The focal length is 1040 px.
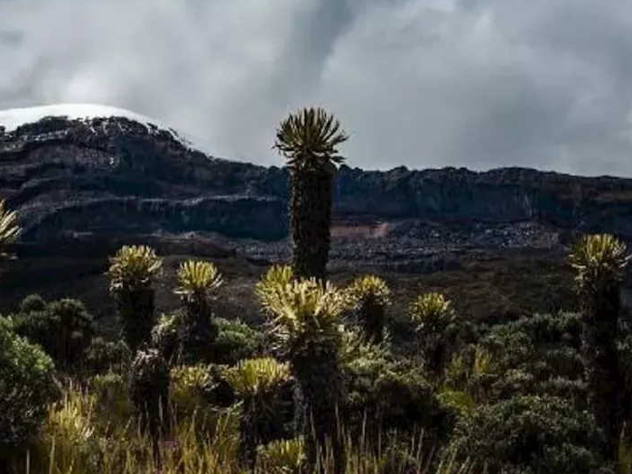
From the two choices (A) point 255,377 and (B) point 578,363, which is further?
(B) point 578,363

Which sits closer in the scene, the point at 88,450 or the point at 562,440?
the point at 88,450

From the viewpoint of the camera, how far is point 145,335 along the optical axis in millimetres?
18932

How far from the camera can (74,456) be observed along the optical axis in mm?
9871

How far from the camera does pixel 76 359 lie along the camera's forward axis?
25.2m

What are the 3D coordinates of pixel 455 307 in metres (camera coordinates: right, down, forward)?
(7.96, 4.05, 60.97)

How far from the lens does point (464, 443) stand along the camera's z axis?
13.5 m

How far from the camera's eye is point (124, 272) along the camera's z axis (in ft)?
60.7

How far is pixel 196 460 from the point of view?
9.26 m

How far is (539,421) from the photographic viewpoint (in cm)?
1376

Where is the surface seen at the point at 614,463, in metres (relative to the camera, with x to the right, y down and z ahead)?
(4.09, 3.12, 14.82)

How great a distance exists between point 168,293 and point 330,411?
2427 inches

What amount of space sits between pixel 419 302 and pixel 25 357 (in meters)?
13.3

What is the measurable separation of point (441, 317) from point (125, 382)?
9187 mm

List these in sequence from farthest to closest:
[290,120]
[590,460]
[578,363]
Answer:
1. [578,363]
2. [290,120]
3. [590,460]

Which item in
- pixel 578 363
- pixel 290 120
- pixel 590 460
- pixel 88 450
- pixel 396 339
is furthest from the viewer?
pixel 396 339

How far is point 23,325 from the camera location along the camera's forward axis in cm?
2474

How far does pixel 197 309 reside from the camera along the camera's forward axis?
1872cm

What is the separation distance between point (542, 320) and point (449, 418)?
43.1 ft

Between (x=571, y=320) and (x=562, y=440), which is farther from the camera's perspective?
(x=571, y=320)

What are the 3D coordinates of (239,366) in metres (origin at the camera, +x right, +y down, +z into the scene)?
(-0.97, 1.65, 13.29)

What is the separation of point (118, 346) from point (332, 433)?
14347mm

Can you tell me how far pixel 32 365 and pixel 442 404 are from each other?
22.6 feet
